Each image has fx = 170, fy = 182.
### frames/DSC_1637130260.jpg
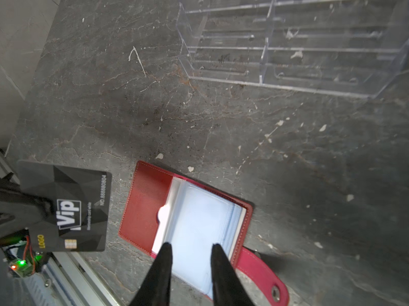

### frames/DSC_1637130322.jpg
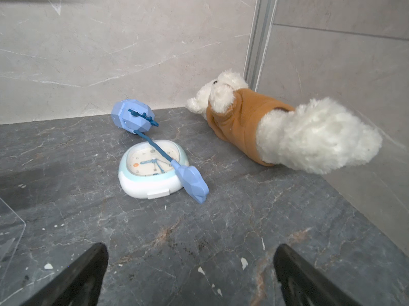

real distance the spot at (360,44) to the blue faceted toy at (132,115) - 14.6 inches
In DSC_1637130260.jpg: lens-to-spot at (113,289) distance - 9.3 inches
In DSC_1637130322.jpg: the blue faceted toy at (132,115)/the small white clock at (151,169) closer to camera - The small white clock
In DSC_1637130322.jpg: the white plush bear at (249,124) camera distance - 10.1 inches
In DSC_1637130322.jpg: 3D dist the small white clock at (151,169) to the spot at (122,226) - 3.0 inches
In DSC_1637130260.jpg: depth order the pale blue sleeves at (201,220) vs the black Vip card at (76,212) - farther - The pale blue sleeves
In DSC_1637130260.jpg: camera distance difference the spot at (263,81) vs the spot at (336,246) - 1.7 inches
